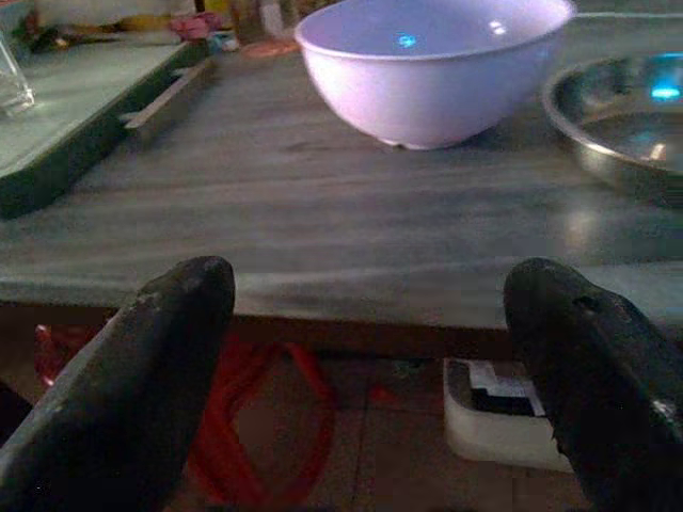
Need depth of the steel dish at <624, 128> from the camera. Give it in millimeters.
It's 223 millimeters away.
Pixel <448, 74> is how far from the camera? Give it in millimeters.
It's about 189 millimeters away.
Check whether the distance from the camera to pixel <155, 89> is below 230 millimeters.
No.
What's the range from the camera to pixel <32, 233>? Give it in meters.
Depth: 0.232 meters.
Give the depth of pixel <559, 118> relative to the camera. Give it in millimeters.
Somewhere near 212 millimeters.
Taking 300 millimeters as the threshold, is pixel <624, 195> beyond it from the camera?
No.
